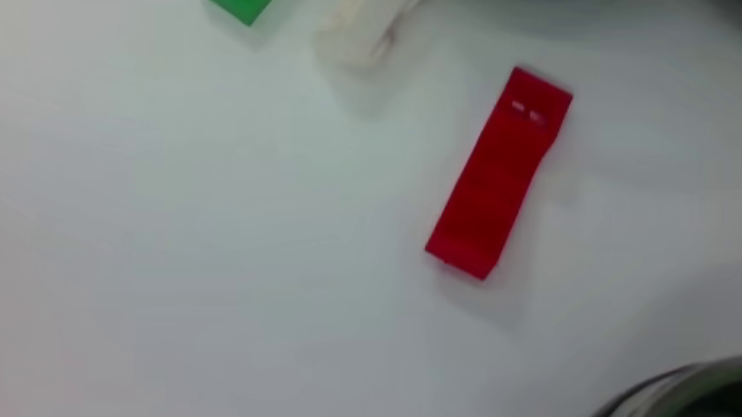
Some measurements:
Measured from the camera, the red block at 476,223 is 223 millimeters away.
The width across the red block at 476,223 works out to 15 millimeters.
